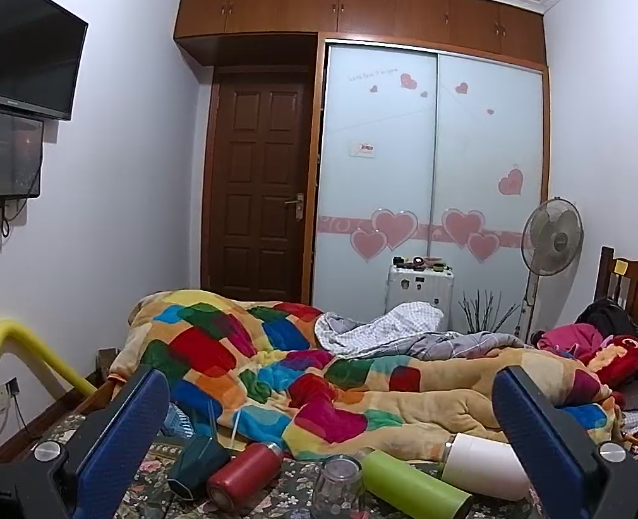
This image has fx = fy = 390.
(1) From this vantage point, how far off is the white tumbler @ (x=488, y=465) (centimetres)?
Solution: 45.1 centimetres.
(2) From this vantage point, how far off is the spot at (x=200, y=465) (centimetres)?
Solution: 47.0 centimetres.
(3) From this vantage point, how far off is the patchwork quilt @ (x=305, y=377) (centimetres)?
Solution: 97.3 centimetres.
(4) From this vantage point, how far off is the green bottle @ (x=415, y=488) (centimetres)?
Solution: 43.7 centimetres.
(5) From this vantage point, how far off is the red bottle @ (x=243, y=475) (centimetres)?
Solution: 46.8 centimetres.
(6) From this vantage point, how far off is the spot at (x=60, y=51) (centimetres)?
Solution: 112.2 centimetres.
